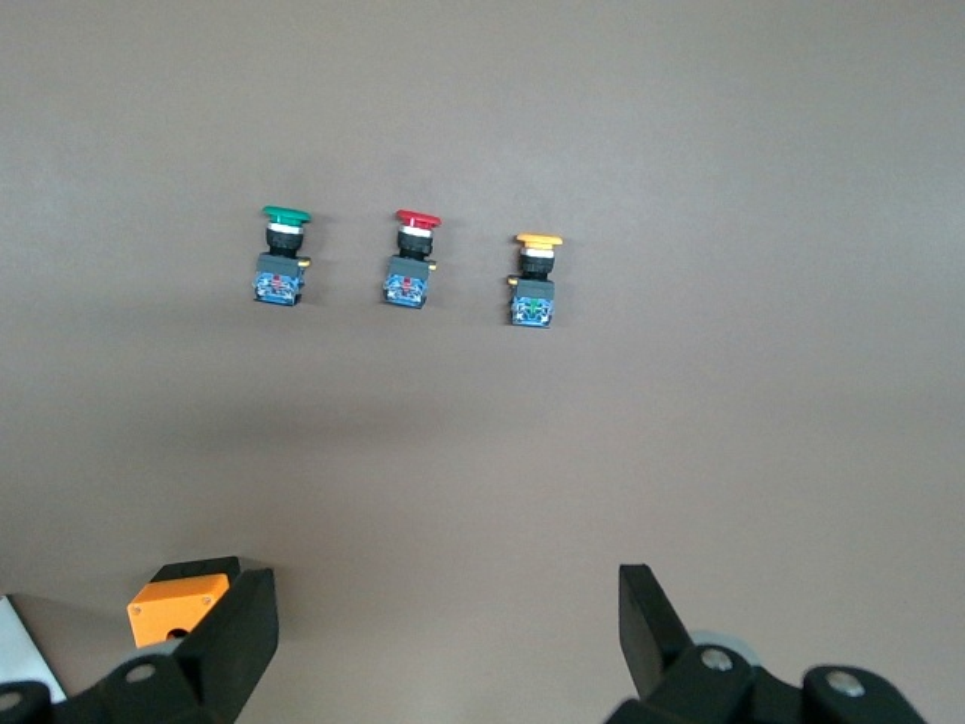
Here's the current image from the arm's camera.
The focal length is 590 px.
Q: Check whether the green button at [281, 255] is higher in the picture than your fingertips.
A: yes
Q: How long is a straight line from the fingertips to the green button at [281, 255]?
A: 37.9 cm
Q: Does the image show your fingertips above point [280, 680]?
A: yes
